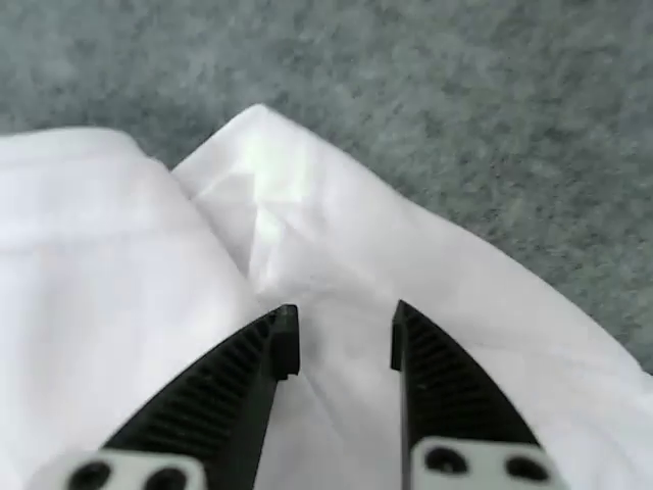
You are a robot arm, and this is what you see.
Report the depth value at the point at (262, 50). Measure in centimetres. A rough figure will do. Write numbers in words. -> thirteen centimetres
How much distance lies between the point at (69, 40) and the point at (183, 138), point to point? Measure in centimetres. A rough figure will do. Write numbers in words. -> four centimetres
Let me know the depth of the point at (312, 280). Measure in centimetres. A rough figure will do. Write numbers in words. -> fourteen centimetres
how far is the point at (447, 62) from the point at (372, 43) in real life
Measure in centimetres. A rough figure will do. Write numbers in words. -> two centimetres
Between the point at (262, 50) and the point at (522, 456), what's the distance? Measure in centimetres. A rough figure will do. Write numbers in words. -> eleven centimetres
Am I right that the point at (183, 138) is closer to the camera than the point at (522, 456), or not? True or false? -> false
